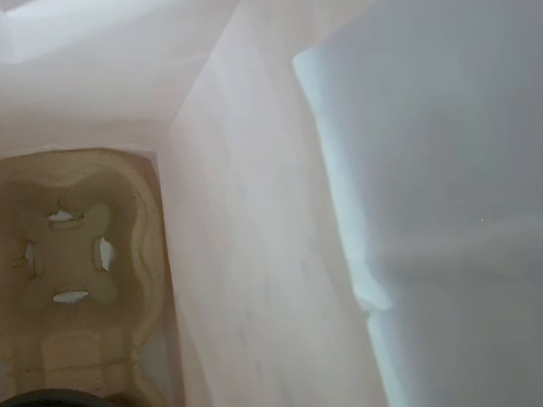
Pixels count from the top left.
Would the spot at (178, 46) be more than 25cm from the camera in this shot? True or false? False
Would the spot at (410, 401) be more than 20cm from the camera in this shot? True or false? False
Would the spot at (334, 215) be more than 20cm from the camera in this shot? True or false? False
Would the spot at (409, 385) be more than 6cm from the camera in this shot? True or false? True
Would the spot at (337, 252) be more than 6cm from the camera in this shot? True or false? True
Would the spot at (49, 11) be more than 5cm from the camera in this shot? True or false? True
